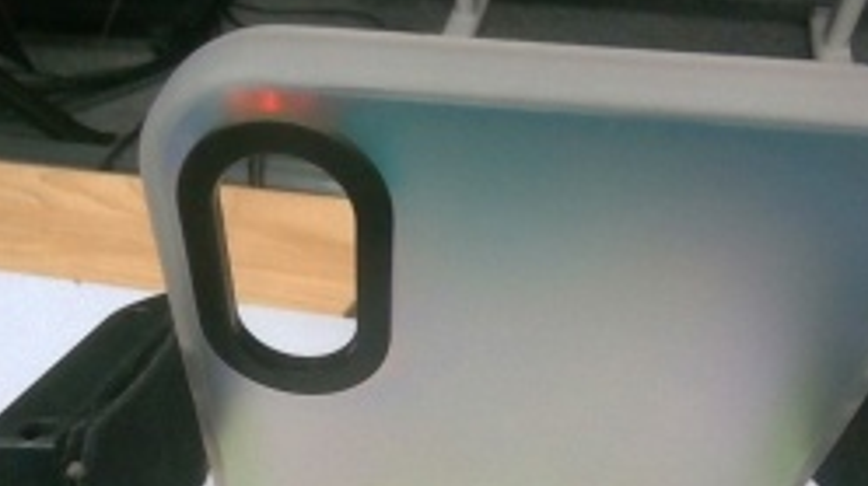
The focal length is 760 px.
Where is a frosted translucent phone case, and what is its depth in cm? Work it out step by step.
Position in the image: (561, 400)
Edges: (186, 363), (860, 399)
Size in the image = √((860 - 186)² + (399 - 363)²) = 675 px
True size ≈ 6.5 cm
Depth = focal length · true size / size in the image = 760 · 6.5 / 675 = 7.3 cm
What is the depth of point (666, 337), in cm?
6.9
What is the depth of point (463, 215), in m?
0.062
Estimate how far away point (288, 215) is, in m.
0.422
